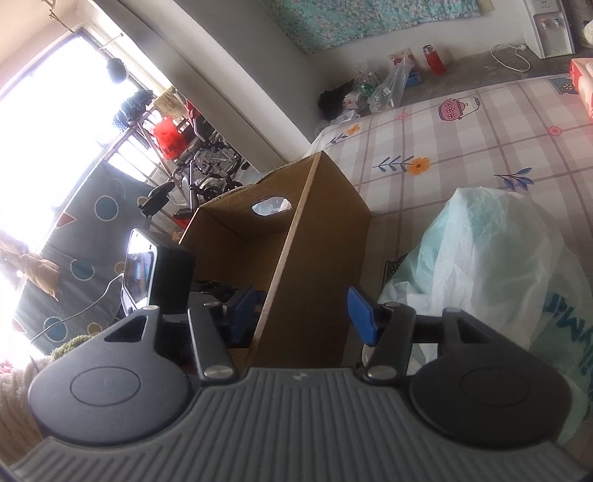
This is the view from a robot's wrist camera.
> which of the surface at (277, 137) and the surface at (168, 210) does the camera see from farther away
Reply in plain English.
My answer is the surface at (168, 210).
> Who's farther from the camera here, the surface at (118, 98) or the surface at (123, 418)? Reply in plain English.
That would be the surface at (118, 98).
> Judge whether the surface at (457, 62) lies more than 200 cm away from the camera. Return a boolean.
False
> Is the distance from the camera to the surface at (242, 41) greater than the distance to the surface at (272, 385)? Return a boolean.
True
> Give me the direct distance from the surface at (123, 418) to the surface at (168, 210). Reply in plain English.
Straight line: 261 cm.
